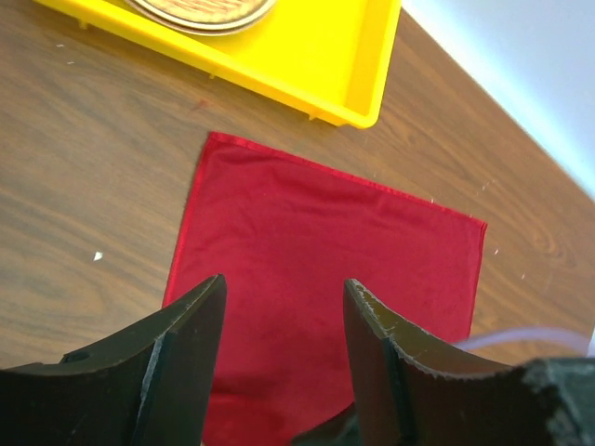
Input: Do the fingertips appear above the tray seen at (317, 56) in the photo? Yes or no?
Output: No.
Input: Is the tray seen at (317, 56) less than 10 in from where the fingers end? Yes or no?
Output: No.
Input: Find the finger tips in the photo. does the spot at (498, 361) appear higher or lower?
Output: Lower.
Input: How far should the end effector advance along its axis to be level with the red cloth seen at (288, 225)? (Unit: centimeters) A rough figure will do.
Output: About 22 cm.
